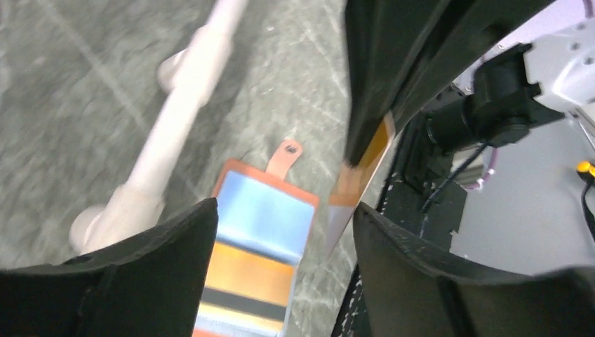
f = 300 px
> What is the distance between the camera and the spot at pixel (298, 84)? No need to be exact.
0.35 m.
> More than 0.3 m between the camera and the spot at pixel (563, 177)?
Yes.
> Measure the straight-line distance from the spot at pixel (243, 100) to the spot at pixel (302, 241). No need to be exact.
0.16 m.
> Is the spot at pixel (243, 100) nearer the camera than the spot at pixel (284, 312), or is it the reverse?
The spot at pixel (284, 312).
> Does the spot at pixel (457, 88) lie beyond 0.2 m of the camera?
Yes.
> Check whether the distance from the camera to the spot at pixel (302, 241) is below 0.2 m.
No.
